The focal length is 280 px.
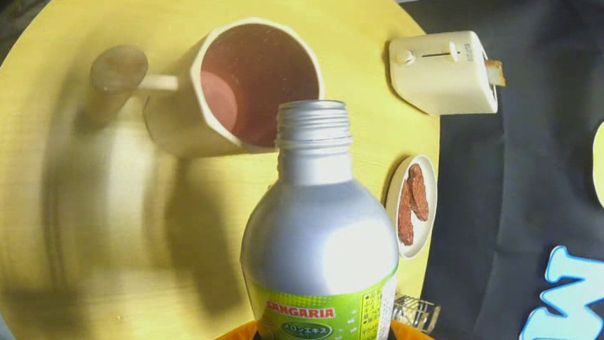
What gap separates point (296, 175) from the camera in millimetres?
94

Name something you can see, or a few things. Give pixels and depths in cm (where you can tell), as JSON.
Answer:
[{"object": "small plate", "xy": [412, 205], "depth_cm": 47.1}, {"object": "bottle", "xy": [320, 264], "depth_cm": 8.0}, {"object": "table", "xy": [67, 180]}, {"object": "cup", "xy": [239, 87], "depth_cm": 24.4}, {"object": "cream toaster", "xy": [444, 72], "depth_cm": 37.4}]

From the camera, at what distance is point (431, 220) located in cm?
52.2

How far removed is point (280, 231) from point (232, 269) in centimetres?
20.4

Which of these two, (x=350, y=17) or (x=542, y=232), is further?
(x=542, y=232)

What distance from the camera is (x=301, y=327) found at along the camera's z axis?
0.082m

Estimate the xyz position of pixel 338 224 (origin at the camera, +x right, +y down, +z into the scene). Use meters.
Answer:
(0.011, 0.020, 0.085)

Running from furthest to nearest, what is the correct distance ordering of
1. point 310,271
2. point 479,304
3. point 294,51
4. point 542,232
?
point 479,304
point 542,232
point 294,51
point 310,271

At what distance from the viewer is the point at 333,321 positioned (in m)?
0.080

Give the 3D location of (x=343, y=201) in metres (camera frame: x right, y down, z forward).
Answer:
(0.014, 0.012, 0.090)

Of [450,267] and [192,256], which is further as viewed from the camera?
[450,267]

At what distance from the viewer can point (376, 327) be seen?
0.088m

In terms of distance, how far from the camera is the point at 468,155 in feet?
2.163

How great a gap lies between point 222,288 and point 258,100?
8.23 inches

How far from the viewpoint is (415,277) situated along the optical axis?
1.804 feet

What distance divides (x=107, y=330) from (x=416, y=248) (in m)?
0.499

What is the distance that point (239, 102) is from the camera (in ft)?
0.840
